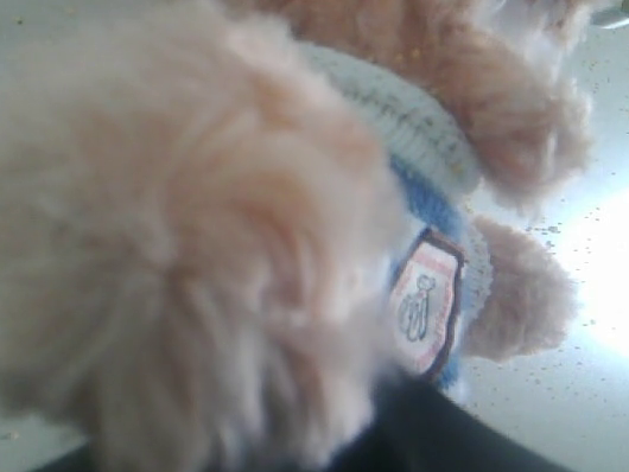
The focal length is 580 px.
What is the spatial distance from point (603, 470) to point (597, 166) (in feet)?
0.664

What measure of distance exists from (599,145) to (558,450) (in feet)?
0.667

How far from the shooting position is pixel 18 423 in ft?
0.584

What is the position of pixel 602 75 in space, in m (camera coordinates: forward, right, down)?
(0.415, 0.200, -0.112)

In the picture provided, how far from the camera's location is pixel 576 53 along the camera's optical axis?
0.395 m

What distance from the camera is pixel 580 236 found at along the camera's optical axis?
15.47 inches

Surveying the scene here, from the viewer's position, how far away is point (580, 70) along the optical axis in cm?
39.9

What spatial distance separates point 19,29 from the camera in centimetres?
18.2

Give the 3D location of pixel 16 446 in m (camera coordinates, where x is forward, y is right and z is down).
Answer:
(0.178, -0.091, 0.064)

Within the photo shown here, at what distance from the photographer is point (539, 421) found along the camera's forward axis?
1.176 ft

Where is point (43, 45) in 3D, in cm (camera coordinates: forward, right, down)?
(18.5, -8.8, -6.2)

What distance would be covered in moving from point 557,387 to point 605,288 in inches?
3.36

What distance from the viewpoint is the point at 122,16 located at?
0.200 m

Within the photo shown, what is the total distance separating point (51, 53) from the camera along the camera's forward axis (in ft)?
0.610

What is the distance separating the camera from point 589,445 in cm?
39.4
